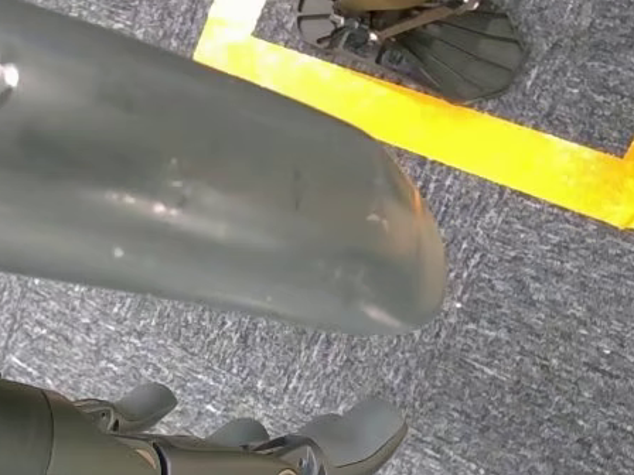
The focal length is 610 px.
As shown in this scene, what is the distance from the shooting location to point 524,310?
62.8cm

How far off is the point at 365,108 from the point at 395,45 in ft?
0.227

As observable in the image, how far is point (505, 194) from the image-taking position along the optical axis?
63.7 centimetres

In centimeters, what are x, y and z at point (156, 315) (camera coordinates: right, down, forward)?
(-19.5, 9.5, 71.9)

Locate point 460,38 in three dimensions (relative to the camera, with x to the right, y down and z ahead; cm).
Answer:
(14.0, -19.7, 64.1)

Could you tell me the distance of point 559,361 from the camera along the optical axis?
2.030 feet

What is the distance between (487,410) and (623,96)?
328 mm

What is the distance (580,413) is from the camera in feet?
2.009

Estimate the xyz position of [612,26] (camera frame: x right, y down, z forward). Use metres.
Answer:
(0.275, -0.199, 0.626)

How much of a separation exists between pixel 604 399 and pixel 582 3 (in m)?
0.380

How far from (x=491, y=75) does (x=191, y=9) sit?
35.0 cm

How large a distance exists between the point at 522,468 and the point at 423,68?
41.3cm

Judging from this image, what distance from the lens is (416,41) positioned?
0.646 metres

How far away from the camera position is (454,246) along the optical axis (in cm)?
64.7

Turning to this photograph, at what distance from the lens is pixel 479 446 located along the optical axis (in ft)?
2.069

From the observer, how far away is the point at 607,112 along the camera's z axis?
62.2cm

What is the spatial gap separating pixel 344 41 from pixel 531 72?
0.189 meters

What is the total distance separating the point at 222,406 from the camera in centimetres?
69.5
